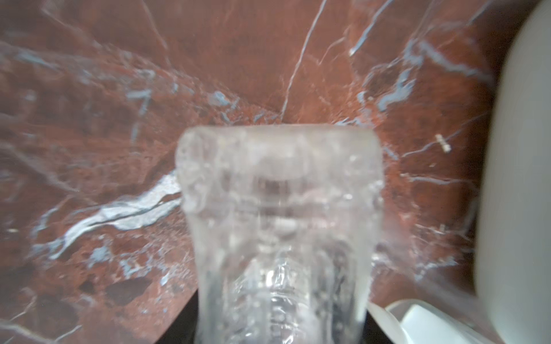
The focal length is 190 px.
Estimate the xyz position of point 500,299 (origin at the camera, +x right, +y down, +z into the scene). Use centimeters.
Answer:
(10.6, 5.7, 9.1)

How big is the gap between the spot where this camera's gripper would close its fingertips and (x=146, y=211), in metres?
0.078

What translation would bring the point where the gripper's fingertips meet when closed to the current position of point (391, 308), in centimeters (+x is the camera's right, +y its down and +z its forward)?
(7.6, 3.2, 3.1)

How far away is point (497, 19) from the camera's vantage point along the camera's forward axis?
0.330 feet

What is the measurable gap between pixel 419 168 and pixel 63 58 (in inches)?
7.61

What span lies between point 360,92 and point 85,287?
0.188 metres

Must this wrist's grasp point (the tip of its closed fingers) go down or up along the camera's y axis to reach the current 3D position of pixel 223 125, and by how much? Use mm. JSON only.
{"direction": "up", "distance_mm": 73}

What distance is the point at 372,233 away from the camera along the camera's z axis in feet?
0.384

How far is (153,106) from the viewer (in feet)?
0.325

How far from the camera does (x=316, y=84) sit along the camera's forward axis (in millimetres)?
102

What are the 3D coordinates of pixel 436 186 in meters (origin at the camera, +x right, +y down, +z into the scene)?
(0.096, 0.008, 0.115)

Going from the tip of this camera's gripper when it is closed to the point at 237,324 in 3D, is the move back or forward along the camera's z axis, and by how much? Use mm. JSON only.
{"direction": "back", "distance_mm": 29}

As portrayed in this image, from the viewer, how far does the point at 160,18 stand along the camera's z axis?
0.304 feet

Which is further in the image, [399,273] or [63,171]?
[399,273]

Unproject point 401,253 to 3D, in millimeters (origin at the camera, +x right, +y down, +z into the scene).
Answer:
(79, 48, 121)

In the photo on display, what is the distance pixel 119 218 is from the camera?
0.354 ft

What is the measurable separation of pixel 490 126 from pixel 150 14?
0.618 feet

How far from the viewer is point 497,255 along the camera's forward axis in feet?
0.293

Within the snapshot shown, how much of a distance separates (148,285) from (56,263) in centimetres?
5.2

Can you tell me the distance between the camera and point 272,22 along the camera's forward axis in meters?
0.095

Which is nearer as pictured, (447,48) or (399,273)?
(447,48)

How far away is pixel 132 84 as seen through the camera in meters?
0.097

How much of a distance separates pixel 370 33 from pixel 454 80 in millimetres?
53

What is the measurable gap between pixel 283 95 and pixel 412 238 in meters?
0.112
